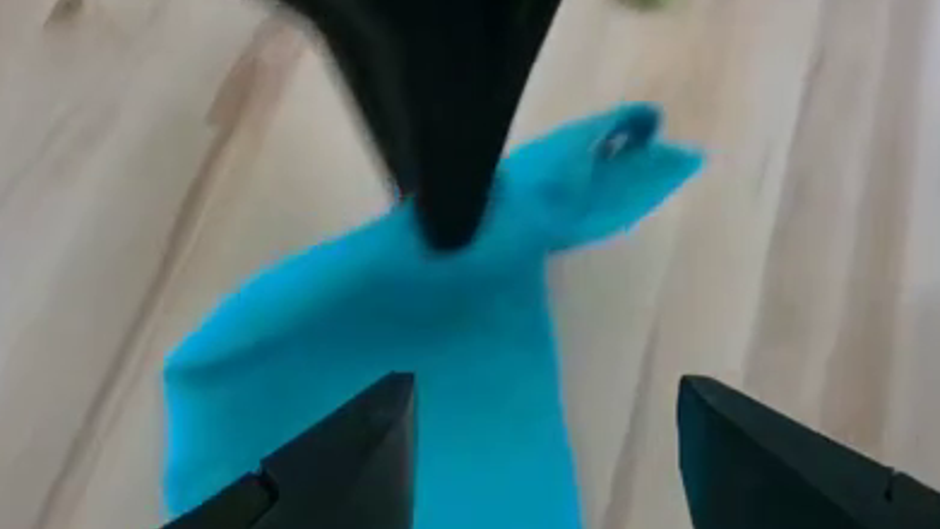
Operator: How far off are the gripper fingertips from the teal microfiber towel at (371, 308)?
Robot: Estimated at 18.1 cm.
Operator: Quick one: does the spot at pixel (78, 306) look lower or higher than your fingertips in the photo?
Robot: The spot at pixel (78, 306) is higher in the photo.
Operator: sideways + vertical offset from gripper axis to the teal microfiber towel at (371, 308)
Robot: It's 5.0 cm left and 5.4 cm down in the gripper's frame.
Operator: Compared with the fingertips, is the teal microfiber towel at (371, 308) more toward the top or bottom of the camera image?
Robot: The teal microfiber towel at (371, 308) is nearer the top of the camera image than the fingertips.
